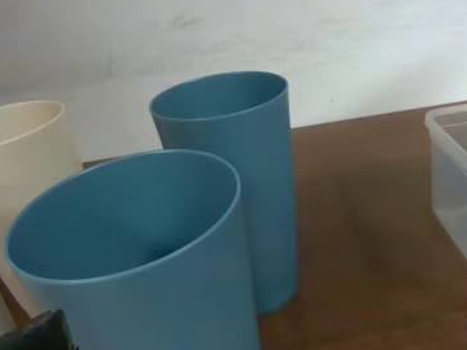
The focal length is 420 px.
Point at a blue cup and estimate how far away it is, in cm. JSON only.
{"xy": [126, 240], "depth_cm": 22.7}
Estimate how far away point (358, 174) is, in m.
0.491
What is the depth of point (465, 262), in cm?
34.8
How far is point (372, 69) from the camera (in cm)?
61.6
